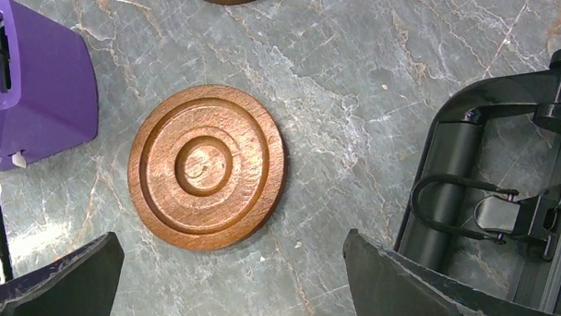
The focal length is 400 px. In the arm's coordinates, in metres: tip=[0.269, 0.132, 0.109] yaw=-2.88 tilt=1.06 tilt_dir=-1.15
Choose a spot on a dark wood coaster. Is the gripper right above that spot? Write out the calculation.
Dark wood coaster: pixel (207, 166)
Where the gripper would land: (279, 248)
Gap right in the picture ≈ -0.047 m
Gap up in the picture ≈ 0.054 m
Picture right, in the arm's axes = (cos(yaw), sin(yaw)) = (cos(-2.88), sin(-2.88)) = (-0.966, -0.259)
Picture up, in the arm's axes = (-sin(yaw), cos(yaw)) = (0.259, -0.966)
Move = gap right · picture right + gap up · picture up = -0.047 · (-0.966, -0.259) + 0.054 · (0.259, -0.966) = (0.059, -0.040) m
Goal = tip + move = (0.269, 0.132) + (0.059, -0.040) = (0.328, 0.092) m
Length of the move = √(0.059² + (-0.040)²) = 0.071 m
Lined up (within 0.02 m)? 0.071 ≥ 0.02, so no
